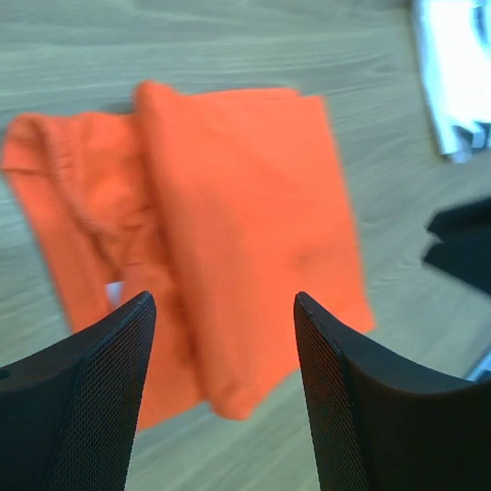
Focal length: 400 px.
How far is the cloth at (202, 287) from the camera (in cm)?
24.8
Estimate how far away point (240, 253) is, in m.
0.28
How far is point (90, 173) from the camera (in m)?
0.22
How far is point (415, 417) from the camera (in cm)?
4.8
